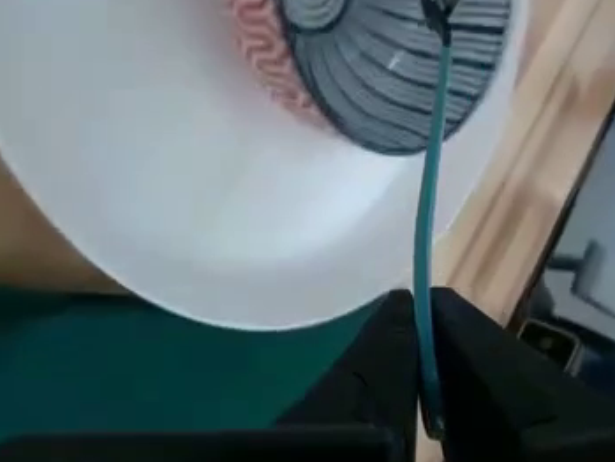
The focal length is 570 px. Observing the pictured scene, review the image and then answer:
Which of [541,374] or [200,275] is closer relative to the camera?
[541,374]

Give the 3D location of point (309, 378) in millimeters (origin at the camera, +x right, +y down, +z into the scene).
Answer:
(1, 66, 258)

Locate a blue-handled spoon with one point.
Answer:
(427, 194)

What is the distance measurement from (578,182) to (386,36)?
1.039 ft

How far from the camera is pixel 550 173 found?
426 millimetres

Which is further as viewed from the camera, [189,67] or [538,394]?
[189,67]

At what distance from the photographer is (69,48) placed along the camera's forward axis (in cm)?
16.6

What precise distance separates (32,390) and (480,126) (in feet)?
0.775

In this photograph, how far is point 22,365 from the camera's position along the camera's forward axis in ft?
0.518

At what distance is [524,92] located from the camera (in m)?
0.367

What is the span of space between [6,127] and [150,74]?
5.5cm

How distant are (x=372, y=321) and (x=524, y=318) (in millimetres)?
399

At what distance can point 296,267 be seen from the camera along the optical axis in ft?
0.811

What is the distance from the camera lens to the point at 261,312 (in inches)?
8.41

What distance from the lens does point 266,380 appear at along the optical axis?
24.2cm

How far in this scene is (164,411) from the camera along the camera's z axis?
207 millimetres

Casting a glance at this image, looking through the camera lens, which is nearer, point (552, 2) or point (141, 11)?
point (141, 11)

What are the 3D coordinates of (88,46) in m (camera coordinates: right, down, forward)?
(-0.063, -0.053, 0.171)
